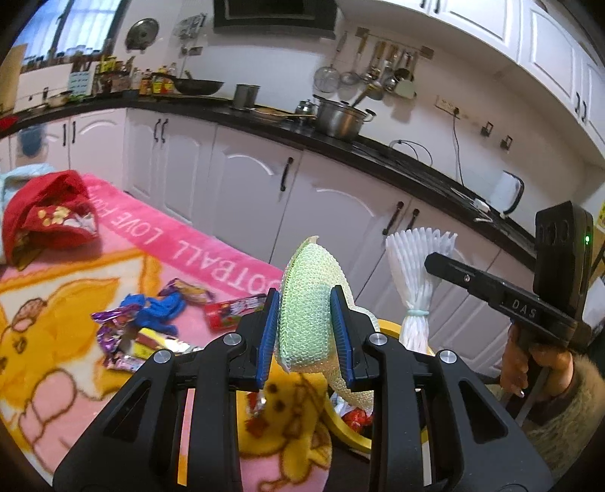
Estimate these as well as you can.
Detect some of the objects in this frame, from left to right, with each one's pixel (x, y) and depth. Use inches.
1. purple candy wrapper: [120, 316]; 7.3 in
2. black frying pan: [185, 86]; 37.0 in
3. purple candy wrapper: [192, 293]; 10.9 in
4. red snack wrapper: [224, 316]; 10.4 in
5. metal strainer: [326, 79]; 41.4 in
6. stainless steel pot: [340, 120]; 36.5 in
7. metal strainer: [351, 78]; 39.7 in
8. red snack wrapper: [356, 419]; 16.4 in

